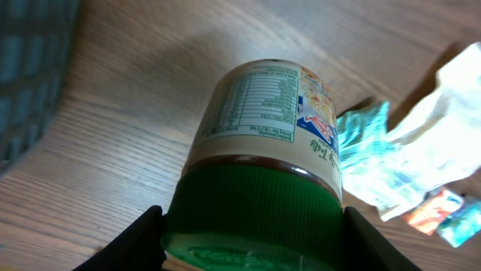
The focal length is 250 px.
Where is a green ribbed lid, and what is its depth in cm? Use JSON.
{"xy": [254, 218], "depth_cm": 7.0}
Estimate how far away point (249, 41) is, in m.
0.261
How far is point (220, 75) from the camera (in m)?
0.270
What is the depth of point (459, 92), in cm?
30.0
